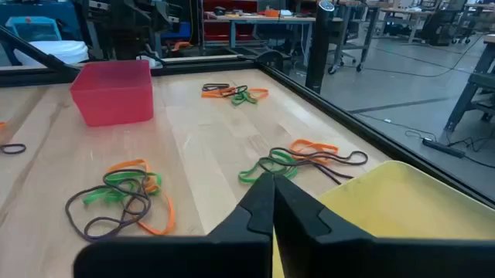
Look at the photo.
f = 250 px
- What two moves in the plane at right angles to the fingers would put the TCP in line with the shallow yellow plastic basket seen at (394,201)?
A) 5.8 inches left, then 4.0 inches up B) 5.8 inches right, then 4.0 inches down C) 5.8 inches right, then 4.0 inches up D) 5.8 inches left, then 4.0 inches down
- B) 5.8 inches right, then 4.0 inches down
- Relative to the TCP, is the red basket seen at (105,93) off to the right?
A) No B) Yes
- A) No
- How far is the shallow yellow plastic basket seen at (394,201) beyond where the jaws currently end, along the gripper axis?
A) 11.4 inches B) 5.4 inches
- B) 5.4 inches
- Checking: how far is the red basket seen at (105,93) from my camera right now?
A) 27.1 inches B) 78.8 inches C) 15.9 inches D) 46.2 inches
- C) 15.9 inches
